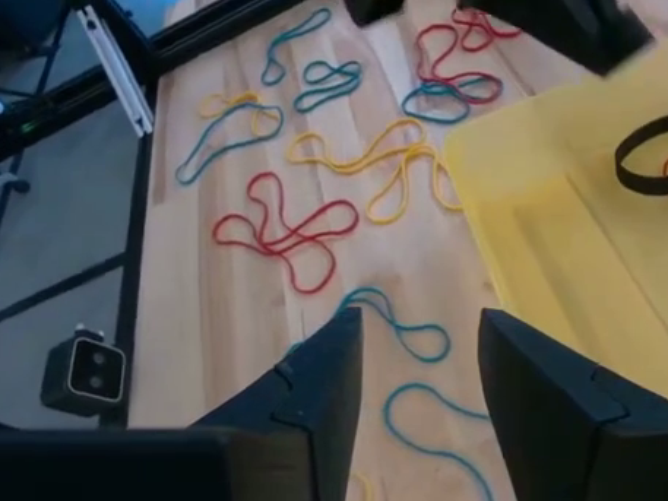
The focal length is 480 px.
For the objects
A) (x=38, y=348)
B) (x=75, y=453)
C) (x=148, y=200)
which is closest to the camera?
(x=75, y=453)

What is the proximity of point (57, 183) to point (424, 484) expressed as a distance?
8.320 feet

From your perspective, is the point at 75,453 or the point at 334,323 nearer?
the point at 75,453

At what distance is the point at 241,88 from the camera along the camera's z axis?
0.54 meters

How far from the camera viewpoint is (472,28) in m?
0.43

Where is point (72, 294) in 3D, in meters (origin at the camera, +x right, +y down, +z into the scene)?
(-0.961, 0.163, 1.860)

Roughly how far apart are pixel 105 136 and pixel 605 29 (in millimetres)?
2559

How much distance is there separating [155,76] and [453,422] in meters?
0.57

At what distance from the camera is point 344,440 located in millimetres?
82

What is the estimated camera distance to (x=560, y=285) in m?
0.28

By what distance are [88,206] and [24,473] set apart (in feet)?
7.69

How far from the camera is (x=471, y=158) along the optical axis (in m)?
0.30

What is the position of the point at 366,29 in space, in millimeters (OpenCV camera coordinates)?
(35, -234, 501)

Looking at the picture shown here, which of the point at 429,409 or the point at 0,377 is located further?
the point at 0,377

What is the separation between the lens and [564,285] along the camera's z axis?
0.28 metres

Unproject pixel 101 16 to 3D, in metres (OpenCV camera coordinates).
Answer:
(-0.264, -0.268, 0.571)

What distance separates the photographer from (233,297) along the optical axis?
388mm

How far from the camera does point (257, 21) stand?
0.60 meters

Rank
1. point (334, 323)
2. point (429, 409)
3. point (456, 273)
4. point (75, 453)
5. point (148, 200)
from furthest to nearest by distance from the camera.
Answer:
1. point (148, 200)
2. point (456, 273)
3. point (429, 409)
4. point (334, 323)
5. point (75, 453)

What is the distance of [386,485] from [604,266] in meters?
0.18

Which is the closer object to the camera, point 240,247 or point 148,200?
point 240,247

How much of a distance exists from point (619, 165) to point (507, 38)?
18.3 cm

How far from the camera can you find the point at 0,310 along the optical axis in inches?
79.12
